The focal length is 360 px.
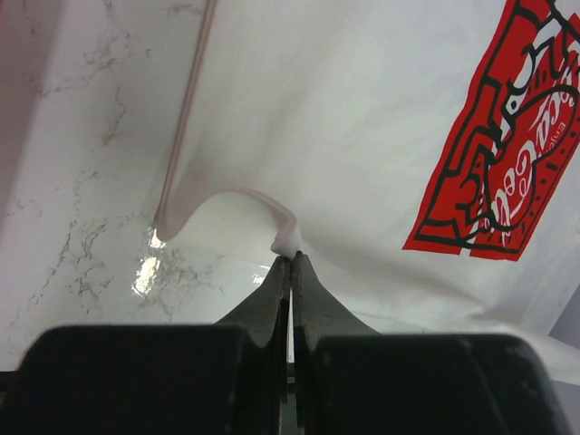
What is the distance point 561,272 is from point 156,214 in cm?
65.8

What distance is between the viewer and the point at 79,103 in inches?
6.46

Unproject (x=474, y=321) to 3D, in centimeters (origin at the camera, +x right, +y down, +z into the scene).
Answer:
(24.6, 14.0, 48.3)

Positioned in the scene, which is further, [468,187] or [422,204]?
[468,187]

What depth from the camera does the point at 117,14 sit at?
0.159 meters

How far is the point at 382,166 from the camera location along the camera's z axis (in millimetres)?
280

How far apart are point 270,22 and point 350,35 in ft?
0.185

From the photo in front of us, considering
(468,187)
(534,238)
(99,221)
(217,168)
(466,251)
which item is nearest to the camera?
(99,221)

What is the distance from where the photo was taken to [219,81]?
0.631 ft

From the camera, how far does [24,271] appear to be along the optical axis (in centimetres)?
17.9

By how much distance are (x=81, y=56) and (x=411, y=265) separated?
1.026 feet

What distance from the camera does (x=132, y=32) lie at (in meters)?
0.164

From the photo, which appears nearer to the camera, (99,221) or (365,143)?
(99,221)

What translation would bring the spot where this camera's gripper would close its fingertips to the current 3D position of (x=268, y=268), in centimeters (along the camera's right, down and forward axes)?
(-1.8, 1.8, 11.2)

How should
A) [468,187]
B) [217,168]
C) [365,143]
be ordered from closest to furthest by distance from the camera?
[217,168], [365,143], [468,187]

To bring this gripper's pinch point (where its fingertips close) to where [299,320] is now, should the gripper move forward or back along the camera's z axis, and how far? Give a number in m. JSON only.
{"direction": "back", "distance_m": 0.067}

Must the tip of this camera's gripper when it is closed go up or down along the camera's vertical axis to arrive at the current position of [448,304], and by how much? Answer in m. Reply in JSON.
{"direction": "down", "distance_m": 0.085}

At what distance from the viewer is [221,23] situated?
0.597 feet

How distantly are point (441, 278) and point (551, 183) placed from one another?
7.87 inches

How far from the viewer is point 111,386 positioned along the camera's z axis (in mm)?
31

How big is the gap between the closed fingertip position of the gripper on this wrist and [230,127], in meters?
0.098

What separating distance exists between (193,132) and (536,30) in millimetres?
319

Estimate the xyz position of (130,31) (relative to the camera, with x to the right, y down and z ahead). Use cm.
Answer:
(-7.7, -8.8, 16.4)

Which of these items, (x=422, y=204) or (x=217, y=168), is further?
(x=422, y=204)

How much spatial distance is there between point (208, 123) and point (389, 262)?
0.702ft

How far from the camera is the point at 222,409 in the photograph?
0.031m

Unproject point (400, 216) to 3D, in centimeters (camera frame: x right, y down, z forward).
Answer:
(9.3, -0.3, 31.4)
